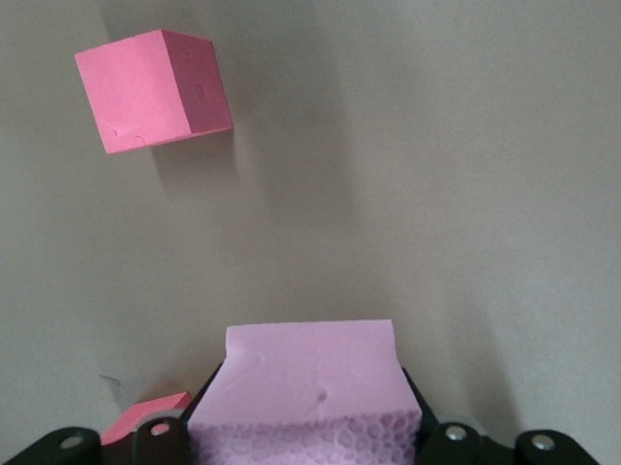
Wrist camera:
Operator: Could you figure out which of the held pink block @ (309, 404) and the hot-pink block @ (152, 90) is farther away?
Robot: The hot-pink block.
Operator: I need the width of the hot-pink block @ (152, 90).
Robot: Approx. 8 centimeters.
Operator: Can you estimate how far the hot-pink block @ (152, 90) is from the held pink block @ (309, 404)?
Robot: Approx. 21 centimeters.
